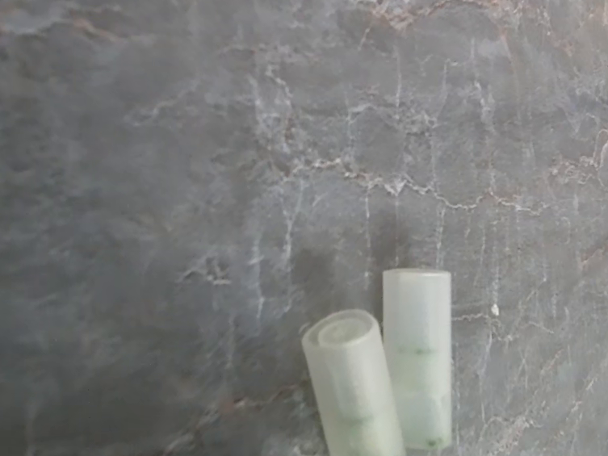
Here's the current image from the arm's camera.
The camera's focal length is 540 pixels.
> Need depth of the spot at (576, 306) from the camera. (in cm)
~21.7 centimeters
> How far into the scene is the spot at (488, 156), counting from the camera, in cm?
~16.4 centimeters
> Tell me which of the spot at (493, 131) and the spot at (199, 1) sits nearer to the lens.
the spot at (199, 1)
